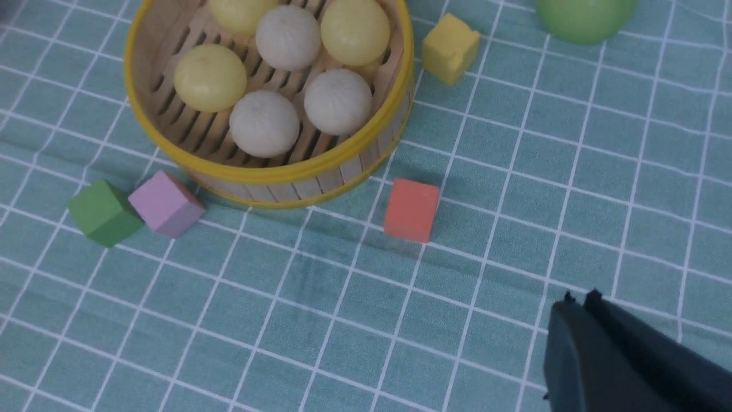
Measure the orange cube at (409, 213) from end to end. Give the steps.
Physical size ~ 4.5 cm
Endpoints: (404, 238), (417, 182)
Size in the image = sqrt((417 - 404)**2 + (238 - 182)**2) = 57 px
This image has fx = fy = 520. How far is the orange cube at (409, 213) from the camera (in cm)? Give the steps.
Depth = focal length * physical size / size in the image = 520 * 4.5 / 57 = 41.1 cm
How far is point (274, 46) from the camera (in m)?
0.409
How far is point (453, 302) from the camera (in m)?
0.397
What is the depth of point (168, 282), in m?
0.421
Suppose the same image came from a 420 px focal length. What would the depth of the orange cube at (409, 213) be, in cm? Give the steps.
Depth = focal length * physical size / size in the image = 420 * 4.5 / 57 = 33.2 cm
